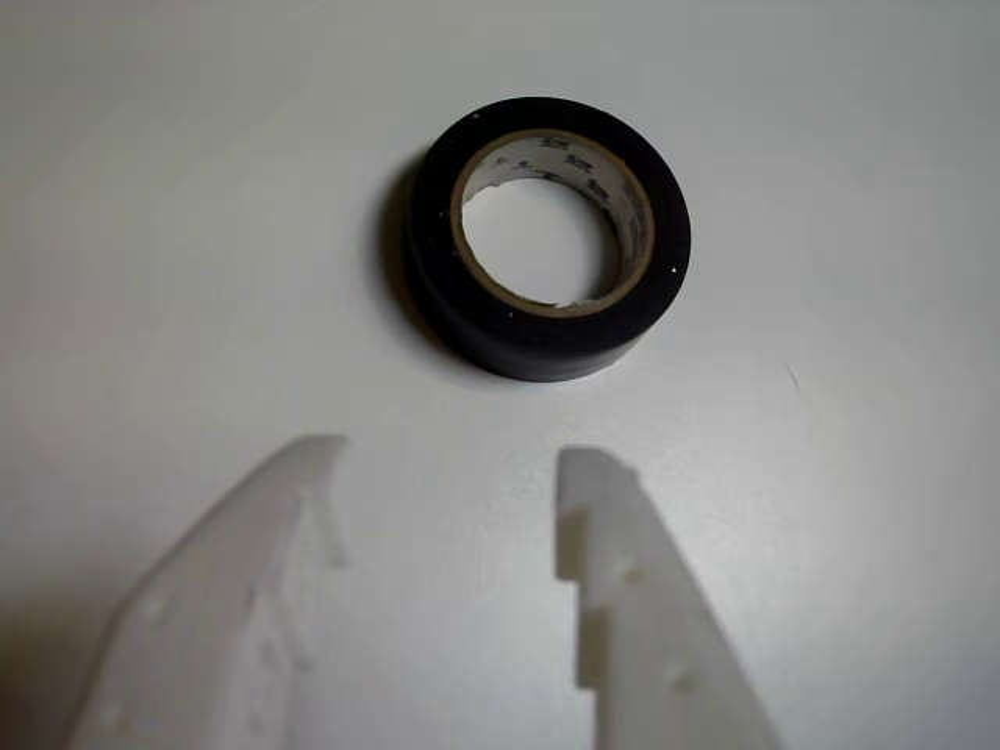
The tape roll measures nine centimetres across.
